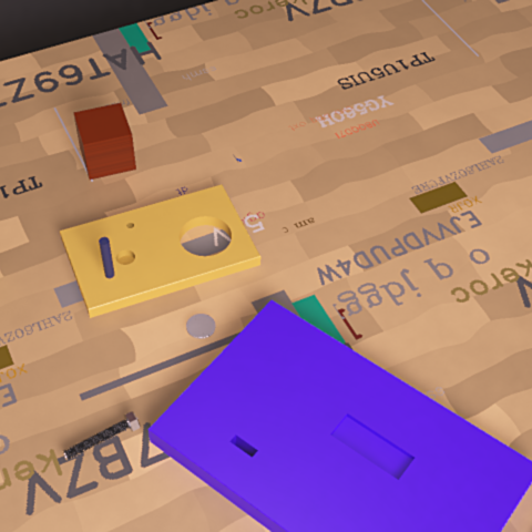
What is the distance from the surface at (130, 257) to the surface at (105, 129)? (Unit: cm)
approximately 11.7 cm
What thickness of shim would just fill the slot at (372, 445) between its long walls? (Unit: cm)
approximately 2.0 cm
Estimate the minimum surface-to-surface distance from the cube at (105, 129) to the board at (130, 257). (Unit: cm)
approximately 5.3 cm
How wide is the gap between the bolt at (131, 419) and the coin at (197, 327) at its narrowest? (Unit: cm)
approximately 7.8 cm
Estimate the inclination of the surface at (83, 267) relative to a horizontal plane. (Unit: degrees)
approximately 0°
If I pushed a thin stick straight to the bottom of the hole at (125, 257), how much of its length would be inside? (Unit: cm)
approximately 0.7 cm
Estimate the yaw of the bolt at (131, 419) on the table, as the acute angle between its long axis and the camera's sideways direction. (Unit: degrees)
approximately 32°
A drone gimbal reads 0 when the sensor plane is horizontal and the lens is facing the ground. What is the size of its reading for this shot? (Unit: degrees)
approximately 39°
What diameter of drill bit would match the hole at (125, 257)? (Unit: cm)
approximately 1.5 cm
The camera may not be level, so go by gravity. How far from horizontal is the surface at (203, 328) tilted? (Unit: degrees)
approximately 0°
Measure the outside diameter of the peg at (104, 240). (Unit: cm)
approximately 0.8 cm
